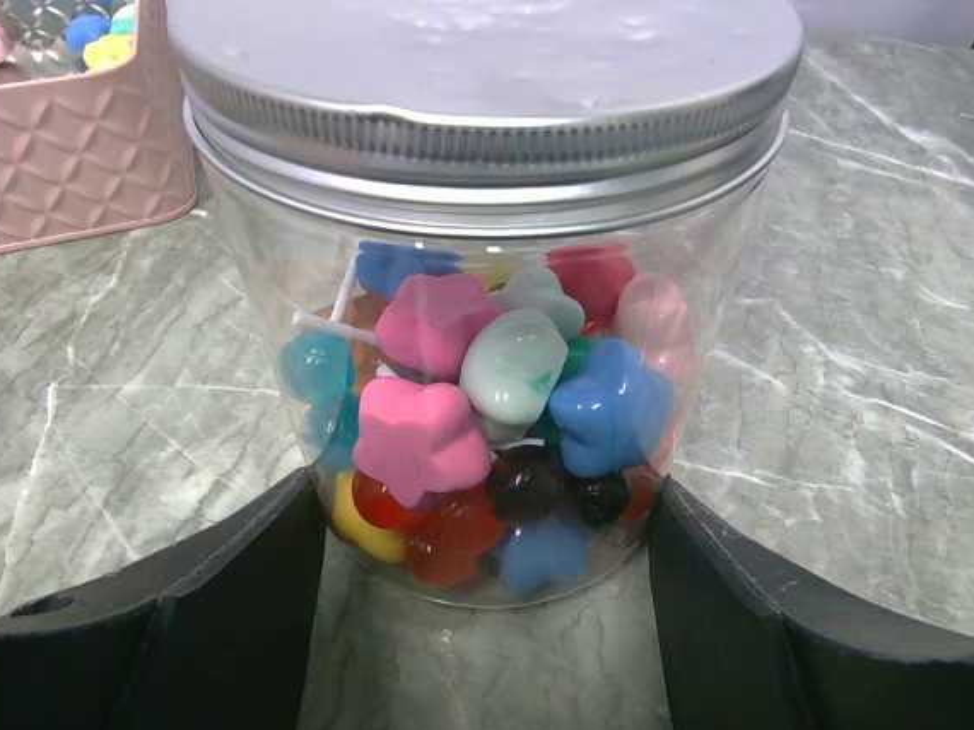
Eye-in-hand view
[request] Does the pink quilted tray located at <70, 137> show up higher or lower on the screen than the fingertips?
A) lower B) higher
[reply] B) higher
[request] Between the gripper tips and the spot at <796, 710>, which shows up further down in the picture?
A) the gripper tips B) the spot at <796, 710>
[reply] B) the spot at <796, 710>
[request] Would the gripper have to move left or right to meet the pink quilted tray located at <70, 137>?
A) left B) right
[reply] A) left
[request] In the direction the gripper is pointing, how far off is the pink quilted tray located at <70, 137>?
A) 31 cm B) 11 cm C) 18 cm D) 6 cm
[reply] B) 11 cm
